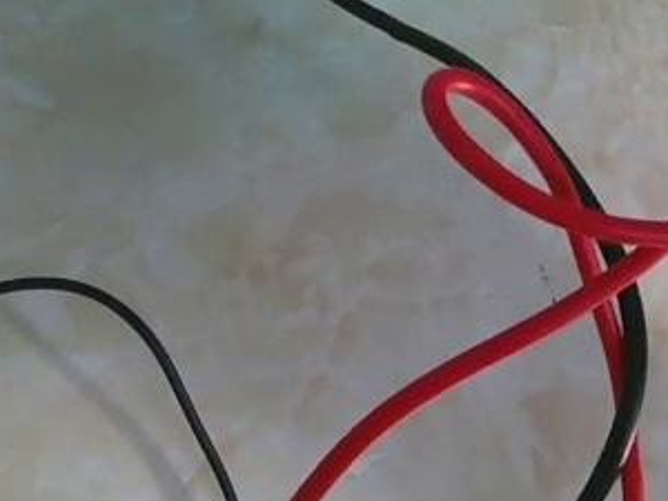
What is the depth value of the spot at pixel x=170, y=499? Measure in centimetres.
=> 24.1 centimeters.
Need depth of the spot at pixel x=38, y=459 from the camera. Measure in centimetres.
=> 22.9 centimeters.
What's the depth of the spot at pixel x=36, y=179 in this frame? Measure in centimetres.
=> 25.6 centimeters.
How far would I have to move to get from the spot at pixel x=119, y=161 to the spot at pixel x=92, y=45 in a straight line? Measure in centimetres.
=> 3.9 centimeters.
